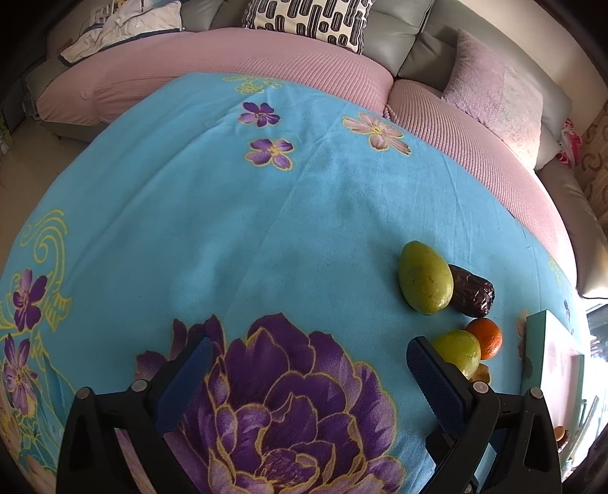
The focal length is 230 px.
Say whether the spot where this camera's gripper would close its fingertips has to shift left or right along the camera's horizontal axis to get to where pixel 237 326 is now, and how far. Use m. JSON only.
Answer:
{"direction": "left", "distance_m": 0.038}

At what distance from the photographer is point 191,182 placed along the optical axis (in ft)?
0.48

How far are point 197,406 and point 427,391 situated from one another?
11.1cm

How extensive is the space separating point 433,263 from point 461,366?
0.07 m

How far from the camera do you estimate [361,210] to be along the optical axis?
0.17m

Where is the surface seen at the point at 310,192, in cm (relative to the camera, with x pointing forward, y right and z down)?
(16.7, 0.2, -5.6)

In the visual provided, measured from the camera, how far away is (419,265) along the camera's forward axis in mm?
141

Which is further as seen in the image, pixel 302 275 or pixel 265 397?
pixel 302 275

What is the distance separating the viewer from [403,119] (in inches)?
12.89

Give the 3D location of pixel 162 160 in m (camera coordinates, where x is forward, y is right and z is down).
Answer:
(0.145, -0.116, -0.086)

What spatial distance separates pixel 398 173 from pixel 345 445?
0.23 metres

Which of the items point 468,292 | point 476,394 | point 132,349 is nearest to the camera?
point 476,394

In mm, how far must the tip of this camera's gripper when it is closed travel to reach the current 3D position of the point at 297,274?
33

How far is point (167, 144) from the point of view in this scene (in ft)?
0.50

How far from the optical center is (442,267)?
138mm

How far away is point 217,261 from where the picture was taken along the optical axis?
0.424ft

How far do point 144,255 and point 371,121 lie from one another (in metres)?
0.28

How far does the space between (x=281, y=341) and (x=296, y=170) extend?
5.02 inches

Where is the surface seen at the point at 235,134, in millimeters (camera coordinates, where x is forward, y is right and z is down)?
(174, -64, -118)

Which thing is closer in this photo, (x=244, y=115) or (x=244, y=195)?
(x=244, y=195)

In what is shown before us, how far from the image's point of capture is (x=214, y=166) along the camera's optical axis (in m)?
0.16

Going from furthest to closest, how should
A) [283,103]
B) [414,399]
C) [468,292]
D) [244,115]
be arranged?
[283,103] → [244,115] → [468,292] → [414,399]

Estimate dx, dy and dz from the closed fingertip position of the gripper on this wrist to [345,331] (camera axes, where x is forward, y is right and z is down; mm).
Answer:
(2, 23, 3)

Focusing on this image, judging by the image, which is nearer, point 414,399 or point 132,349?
point 132,349

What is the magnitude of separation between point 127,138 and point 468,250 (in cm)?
35.1

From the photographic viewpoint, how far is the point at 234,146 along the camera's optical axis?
0.17 m

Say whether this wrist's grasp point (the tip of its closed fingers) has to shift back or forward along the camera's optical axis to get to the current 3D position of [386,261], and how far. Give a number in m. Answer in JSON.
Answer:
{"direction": "forward", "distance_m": 0.030}
